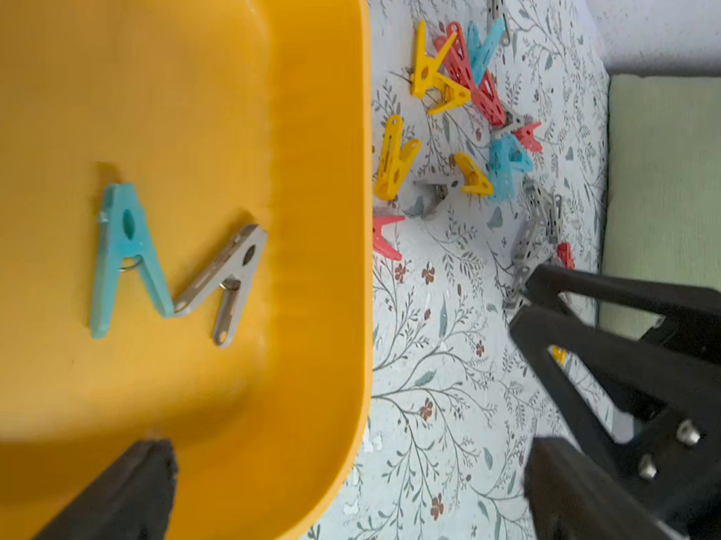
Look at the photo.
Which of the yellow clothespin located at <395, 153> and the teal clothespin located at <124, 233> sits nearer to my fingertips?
The teal clothespin.
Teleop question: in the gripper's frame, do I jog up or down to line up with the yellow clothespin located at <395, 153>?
Down.
